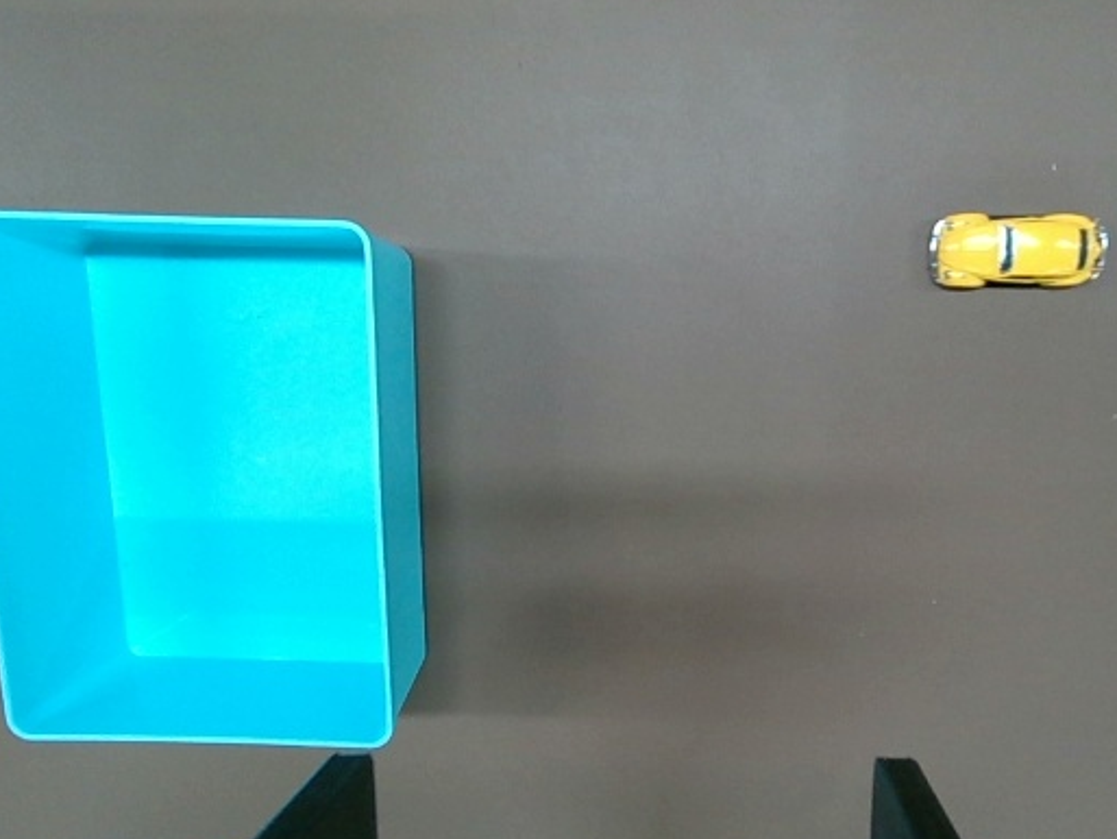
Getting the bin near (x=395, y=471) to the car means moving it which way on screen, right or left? Right.
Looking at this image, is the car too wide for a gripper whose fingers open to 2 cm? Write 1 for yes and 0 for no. 1
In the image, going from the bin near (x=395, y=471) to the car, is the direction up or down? Up.
